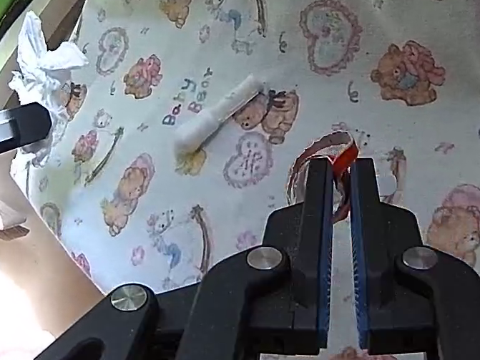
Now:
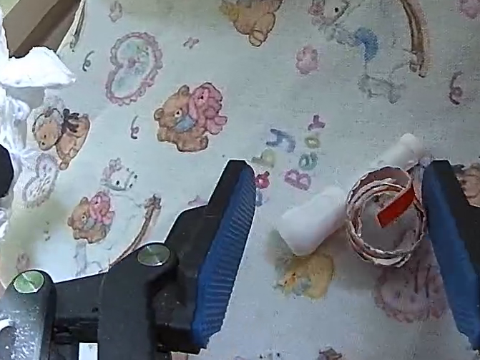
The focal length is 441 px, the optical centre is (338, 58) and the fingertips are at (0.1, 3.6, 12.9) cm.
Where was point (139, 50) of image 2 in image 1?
[115, 39]
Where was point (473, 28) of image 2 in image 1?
[290, 2]
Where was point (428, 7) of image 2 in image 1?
out of view
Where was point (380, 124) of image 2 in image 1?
[241, 69]
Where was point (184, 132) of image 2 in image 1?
[139, 87]
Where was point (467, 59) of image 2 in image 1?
[288, 22]
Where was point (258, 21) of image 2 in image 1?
[180, 12]
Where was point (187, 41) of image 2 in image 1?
[142, 29]
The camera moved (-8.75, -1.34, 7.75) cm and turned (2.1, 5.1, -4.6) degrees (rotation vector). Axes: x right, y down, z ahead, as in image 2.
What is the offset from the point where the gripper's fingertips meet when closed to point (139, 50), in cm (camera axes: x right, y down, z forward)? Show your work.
Same point in image 1: (115, 39)
Lens distortion: too large to triangulate
Estimated depth ~ 19.1 cm
Right of the camera ~ -9.3 cm
Down from the camera ~ -0.4 cm
Offset = (right, down, depth) - fingertips = (-9.3, -0.4, 19.1) - (0.1, 3.6, 12.9) = (-9.4, -4.0, 6.2) cm
Would the fingertips close on that exact spot? no
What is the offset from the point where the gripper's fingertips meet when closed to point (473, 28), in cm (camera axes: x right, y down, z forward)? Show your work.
Same point in image 1: (290, 2)
Lens distortion: small
Without the rotation = (290, 2) rotated by (-2.1, -5.1, 4.6) degrees = (254, 12)
Shift in x = 254 - 473 = -219 px
Pixels from centre = 254 - 338 = -84 px
Depth = (focal length * move right - pixels from centre * move ahead) / shift = (441 * (-8.75) - (-84) * 7.75) / (-219) = (-3858.75 - (-651)) / (-219) = -3207.75 / (-219) = 14.6 cm
Right of the camera ~ 4.7 cm
Down from the camera ~ -1.0 cm
Offset = (right, down, depth) - fingertips = (4.7, -1.0, 14.6) - (0.1, 3.6, 12.9) = (4.6, -4.6, 1.7) cm
Would the fingertips close on that exact spot? no
